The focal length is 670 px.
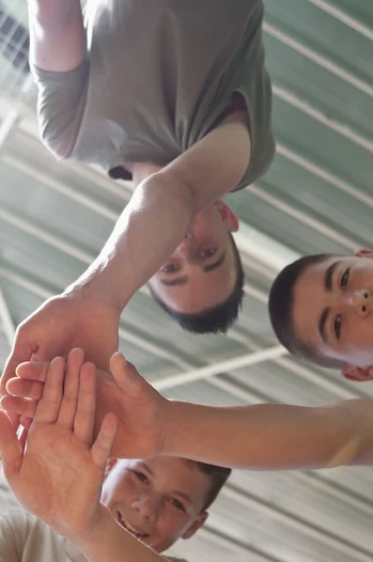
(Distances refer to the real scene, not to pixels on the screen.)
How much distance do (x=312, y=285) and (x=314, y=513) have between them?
1204mm

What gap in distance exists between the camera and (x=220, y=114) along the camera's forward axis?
116cm

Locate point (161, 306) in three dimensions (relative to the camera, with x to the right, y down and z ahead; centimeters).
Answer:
(-5, 6, 147)

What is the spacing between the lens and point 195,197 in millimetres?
986

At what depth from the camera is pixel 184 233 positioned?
95 cm

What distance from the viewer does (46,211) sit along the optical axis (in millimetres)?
1712

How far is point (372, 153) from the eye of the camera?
1645 millimetres

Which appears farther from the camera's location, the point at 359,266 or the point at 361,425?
the point at 359,266

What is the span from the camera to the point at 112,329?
2.53 feet

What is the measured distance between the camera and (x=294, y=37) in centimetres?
156

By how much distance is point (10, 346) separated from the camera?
6.18ft

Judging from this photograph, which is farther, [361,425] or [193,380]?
[193,380]

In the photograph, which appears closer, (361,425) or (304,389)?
(361,425)

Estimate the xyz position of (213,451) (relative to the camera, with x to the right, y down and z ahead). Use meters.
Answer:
(0.03, 0.19, 0.73)

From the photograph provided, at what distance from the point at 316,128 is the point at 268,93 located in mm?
405

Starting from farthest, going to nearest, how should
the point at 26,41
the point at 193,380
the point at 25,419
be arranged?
1. the point at 193,380
2. the point at 26,41
3. the point at 25,419

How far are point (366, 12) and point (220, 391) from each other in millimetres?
1069

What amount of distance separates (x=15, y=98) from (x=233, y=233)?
603 mm

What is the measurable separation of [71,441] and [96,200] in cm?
110

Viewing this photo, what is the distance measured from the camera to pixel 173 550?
6.65 feet

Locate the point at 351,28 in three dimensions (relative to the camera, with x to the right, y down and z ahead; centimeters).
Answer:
(38, -58, 155)

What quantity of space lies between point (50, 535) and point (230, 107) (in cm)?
76

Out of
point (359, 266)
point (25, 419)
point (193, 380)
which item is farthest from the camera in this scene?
point (193, 380)
